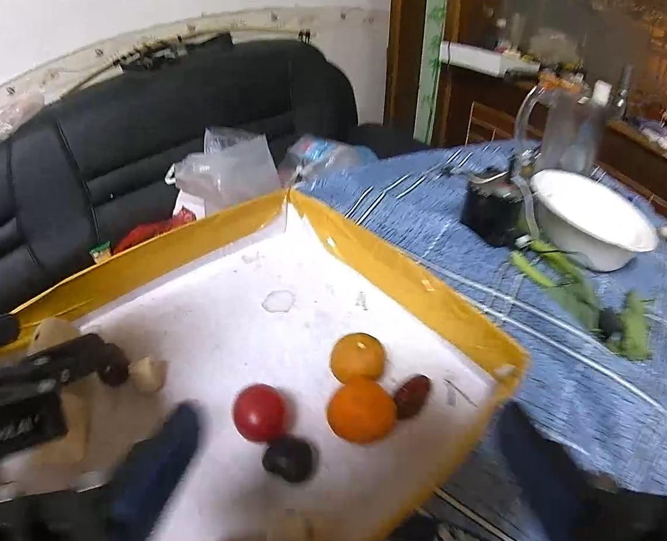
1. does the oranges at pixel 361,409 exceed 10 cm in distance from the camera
Yes.
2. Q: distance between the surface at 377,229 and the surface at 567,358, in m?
That's roughly 0.197 m.
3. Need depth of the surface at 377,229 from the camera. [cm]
I'd estimate 32.9 cm.
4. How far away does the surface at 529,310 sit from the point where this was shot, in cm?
Estimated at 23.7 cm.
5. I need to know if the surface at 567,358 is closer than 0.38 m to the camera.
Yes.
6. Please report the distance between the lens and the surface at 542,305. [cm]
The camera is 23.4 cm from the surface at 542,305.
